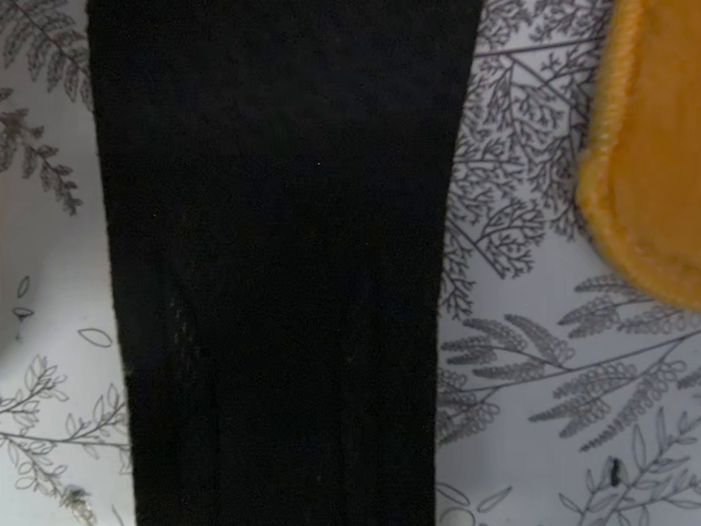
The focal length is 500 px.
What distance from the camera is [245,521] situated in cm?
10.5

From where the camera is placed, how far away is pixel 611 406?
119 mm

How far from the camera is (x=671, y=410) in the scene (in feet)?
0.392

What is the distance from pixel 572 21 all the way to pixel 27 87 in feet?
0.380

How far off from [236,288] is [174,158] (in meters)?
0.028

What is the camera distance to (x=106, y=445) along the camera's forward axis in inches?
4.39

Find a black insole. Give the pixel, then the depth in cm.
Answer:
(290, 230), 10.4 cm

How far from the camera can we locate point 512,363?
0.117 meters

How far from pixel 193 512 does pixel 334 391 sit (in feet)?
0.131

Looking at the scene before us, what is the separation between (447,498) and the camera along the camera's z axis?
0.118 meters

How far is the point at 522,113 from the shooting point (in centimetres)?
11.3

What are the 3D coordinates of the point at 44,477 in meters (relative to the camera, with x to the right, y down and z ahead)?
(-0.074, 0.048, 0.111)

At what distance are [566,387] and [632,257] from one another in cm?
3.0

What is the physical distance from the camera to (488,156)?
113 millimetres

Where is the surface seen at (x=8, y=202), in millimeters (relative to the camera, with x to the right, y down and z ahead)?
(-76, -13, 105)
